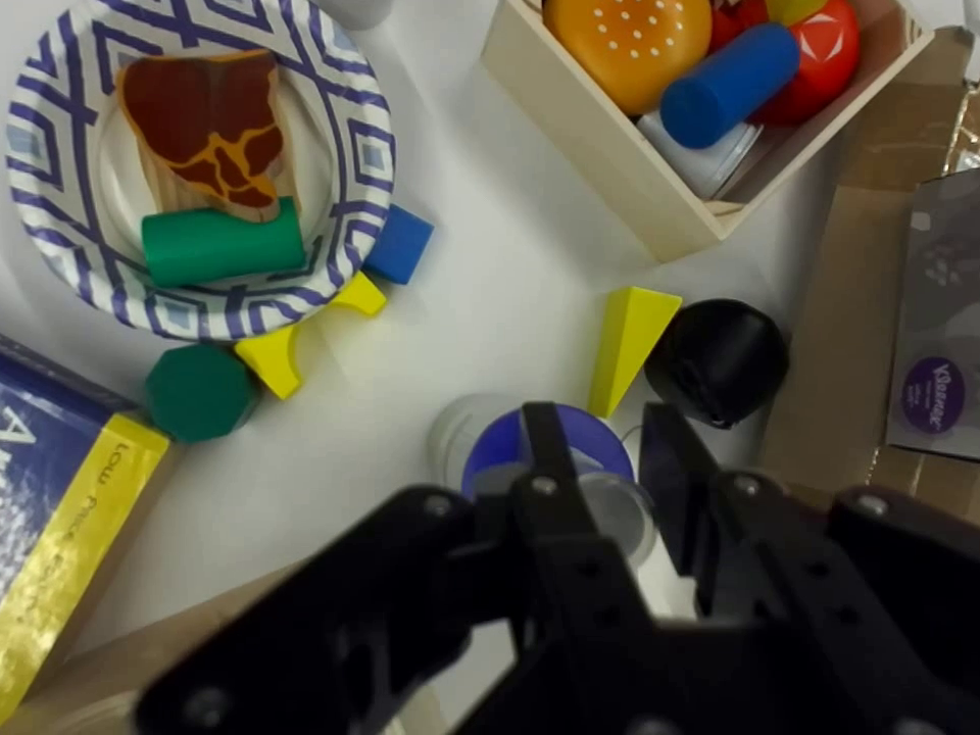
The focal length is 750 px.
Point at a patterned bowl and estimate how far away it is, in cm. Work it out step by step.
Pixel: (82, 195)
Endpoints: (8, 170), (393, 170)
Size in the image = 393 - 8 = 385 px
Actual size ≈ 14.7 cm
Depth = focal length × actual size / size in the image = 750 × 14.7 / 385 = 28.6 cm
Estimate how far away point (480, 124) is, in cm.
35.5
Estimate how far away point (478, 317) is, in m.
0.355
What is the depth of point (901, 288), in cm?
32.6
